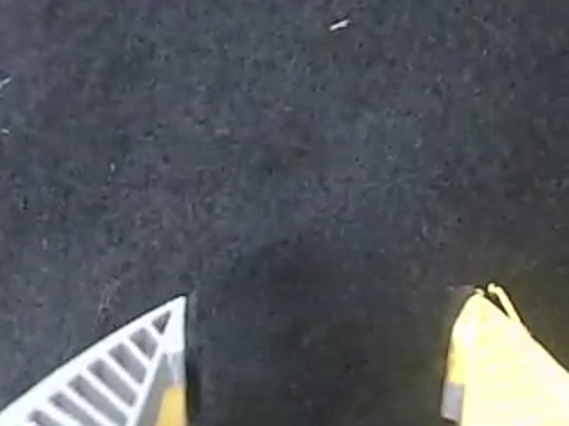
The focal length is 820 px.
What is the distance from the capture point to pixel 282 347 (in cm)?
14.8

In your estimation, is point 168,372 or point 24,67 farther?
point 24,67

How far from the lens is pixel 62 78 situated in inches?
5.74

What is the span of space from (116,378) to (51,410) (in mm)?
11

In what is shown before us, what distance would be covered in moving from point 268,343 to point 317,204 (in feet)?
0.087

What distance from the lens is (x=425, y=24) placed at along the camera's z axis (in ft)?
0.503

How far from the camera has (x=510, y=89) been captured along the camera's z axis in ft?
0.507

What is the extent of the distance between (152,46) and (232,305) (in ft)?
0.162

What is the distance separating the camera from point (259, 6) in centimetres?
15.0

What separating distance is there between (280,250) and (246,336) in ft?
0.055

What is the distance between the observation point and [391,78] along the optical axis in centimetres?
15.2

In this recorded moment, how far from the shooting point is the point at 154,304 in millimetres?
146

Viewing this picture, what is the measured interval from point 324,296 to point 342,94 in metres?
0.037

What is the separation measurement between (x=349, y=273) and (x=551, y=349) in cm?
3.9

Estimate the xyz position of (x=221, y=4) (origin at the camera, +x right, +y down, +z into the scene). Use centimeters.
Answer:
(-1.2, -3.8, 15.0)

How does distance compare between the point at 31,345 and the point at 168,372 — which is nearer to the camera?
the point at 168,372

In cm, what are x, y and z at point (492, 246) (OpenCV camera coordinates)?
(3.8, 0.6, 15.3)

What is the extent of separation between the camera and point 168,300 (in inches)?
5.78

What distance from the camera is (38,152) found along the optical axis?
145mm

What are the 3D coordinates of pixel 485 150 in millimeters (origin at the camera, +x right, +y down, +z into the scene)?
(37, -11, 154)
